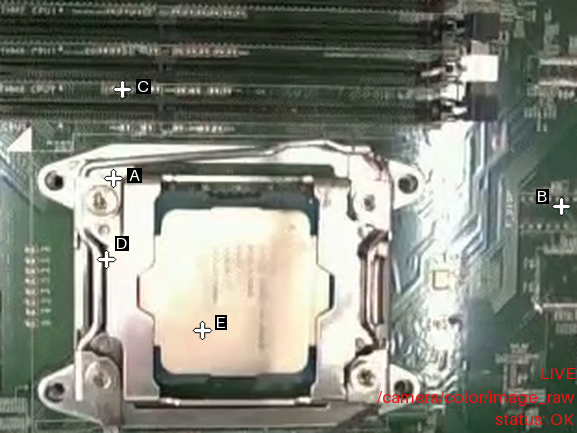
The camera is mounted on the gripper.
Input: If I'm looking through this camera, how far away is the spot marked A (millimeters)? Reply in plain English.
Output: Close to 187 mm.
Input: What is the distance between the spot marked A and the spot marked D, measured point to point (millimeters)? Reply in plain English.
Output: About 21 mm, straight-line.
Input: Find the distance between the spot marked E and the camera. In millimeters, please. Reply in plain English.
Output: It's about 190 mm away.
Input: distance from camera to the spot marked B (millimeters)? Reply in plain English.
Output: Roughly 213 mm from the viewpoint.
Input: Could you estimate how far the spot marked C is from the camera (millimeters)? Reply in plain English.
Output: Roughly 190 mm.
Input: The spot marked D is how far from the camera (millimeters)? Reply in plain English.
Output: About 188 mm.
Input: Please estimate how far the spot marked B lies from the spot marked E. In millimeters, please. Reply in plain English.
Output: Looks like 106 mm.
